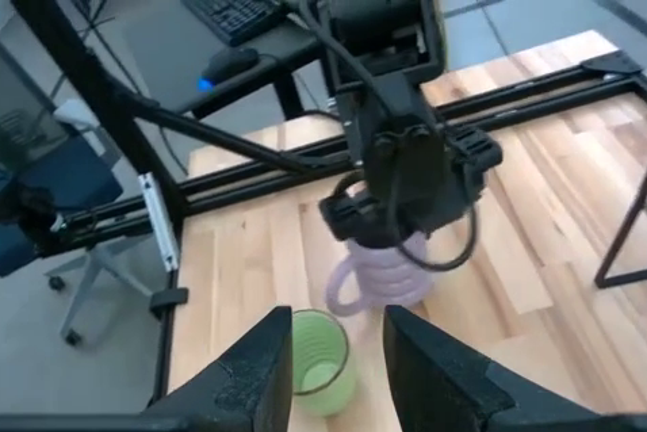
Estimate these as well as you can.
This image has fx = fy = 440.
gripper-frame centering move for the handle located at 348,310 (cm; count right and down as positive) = [+4.5, +20.0]
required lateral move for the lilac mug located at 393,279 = right
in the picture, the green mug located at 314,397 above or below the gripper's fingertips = below
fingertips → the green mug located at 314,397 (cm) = 31.0
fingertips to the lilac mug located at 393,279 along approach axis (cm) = 32.2
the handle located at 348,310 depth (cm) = 52.4
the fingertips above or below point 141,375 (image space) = above
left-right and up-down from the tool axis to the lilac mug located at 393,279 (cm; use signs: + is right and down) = [+8.5, +13.8]
